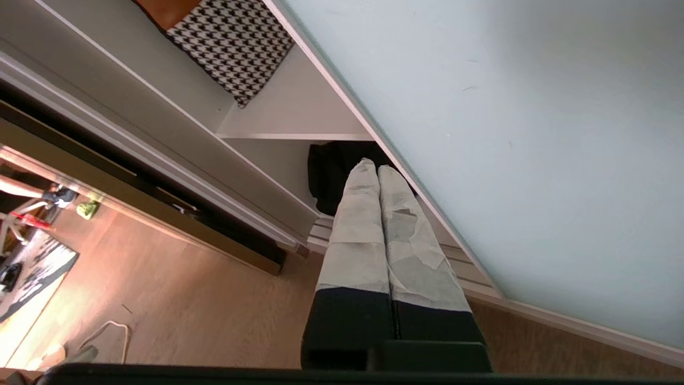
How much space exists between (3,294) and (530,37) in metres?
3.93

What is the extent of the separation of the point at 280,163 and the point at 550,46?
2.797ft

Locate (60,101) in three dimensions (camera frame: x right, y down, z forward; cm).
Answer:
(-57.4, -18.6, 68.5)

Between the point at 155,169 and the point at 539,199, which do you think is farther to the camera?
the point at 155,169

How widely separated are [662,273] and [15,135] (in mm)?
1118

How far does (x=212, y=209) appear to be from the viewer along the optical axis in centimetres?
104.8

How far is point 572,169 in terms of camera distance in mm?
325

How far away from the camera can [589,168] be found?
31.3cm

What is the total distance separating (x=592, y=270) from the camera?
1.561 ft

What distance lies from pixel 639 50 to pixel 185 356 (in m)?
1.52

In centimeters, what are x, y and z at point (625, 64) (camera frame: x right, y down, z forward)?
(18.3, -8.4, 22.0)

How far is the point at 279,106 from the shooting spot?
0.74m

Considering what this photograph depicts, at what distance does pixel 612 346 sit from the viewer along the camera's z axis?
2.222ft

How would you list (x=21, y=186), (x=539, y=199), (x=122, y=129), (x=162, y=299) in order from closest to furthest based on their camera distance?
(x=539, y=199)
(x=122, y=129)
(x=162, y=299)
(x=21, y=186)

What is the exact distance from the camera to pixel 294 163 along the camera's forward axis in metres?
1.05

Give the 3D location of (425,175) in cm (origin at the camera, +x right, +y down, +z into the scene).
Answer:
(10.7, -2.4, 45.2)

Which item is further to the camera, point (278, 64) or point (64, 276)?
point (64, 276)

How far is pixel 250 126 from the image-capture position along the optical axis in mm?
774

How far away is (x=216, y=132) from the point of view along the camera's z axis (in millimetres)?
860

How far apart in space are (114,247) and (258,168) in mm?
1702

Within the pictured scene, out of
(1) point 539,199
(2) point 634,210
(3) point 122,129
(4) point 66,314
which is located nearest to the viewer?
(2) point 634,210

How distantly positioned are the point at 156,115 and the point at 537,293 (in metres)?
0.88
